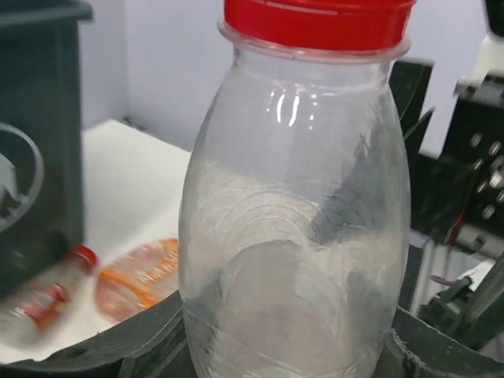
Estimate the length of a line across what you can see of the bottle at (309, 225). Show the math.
True span ~ 4.6 cm
Edges: (181, 223), (409, 228)
Span in the image = sqrt((409 - 181)**2 + (228 - 223)**2) = 228 px
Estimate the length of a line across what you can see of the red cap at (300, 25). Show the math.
True span ~ 2.8 cm
Edges: (228, 25), (406, 25)
Span in the image = 406 - 228 = 178 px
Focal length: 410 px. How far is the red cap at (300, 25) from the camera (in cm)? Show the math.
Depth = focal length * true span / span in the image = 410 * 2.8 / 178 = 6.4 cm
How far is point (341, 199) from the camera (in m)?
0.07
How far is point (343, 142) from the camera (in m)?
0.07
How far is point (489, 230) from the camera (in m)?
0.23
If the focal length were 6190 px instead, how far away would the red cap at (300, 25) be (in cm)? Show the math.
Depth = focal length * true span / span in the image = 6190 * 2.8 / 178 = 97.4 cm
